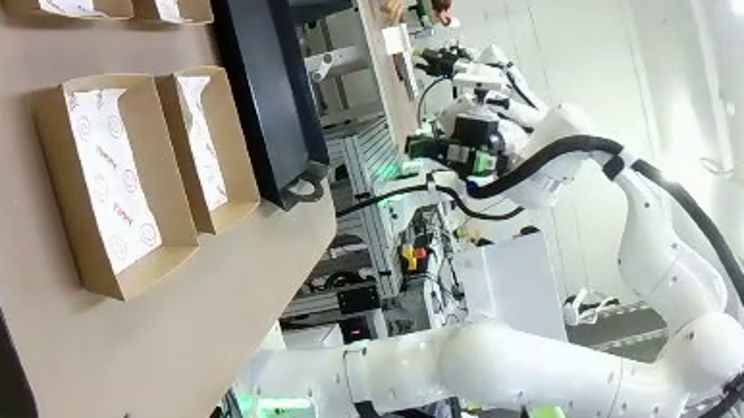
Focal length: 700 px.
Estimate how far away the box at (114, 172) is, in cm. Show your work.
Physical span ≈ 15.6 cm
Endpoints: (88, 77), (147, 287)
Span in the image = sqrt((147 - 88)^2 + (287 - 77)^2) = 218 px
Distance from the camera = focal length * physical span / span in the image = 700 * 15.6 / 218 = 50.1 cm
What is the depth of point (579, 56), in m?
4.515
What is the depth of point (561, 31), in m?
4.511
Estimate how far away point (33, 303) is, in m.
0.379
